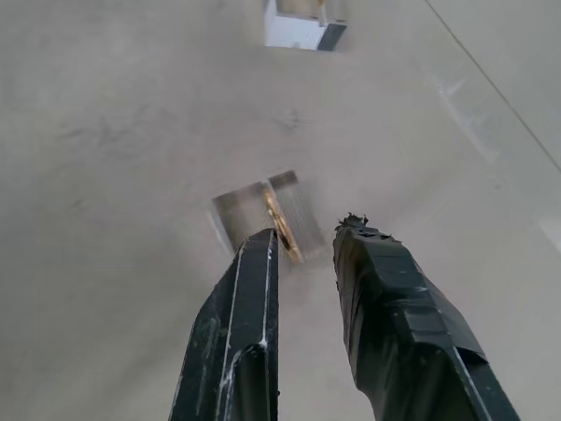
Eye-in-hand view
So how far away from us is the point at [297, 264] in this picture in cm? Answer in JSON.
Answer: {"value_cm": 11.9}
Quick check: how far is the point at [297, 264] from the point at [238, 285] in cm? Answer in JSON.
Answer: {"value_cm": 4.9}
What's the distance to the point at [267, 142] from the camera position in cm? Answer in JSON.
Answer: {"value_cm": 13.1}
What distance separates the point at [339, 194] from the point at [267, 142] in cm? Answer in JSON.
Answer: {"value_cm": 3.2}
Need depth of the point at [422, 200] from the camera. (in cm) Answer in JSON.
Answer: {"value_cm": 14.2}
If you measured straight from the point at [34, 244] to the point at [146, 367] with a ruler, what would you get in cm? Answer in JSON.
Answer: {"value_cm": 4.7}
From the camera, how far is the point at [339, 194] in cm? Answer in JSON.
Answer: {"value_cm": 13.2}
